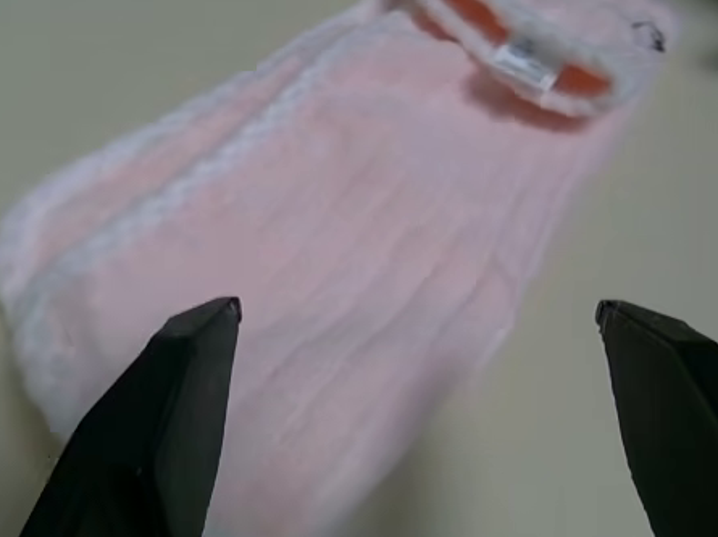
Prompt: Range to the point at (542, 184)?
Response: 247 millimeters

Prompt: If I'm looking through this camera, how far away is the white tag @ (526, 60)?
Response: 246 millimeters

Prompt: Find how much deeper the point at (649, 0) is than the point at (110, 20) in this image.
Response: 107 millimeters

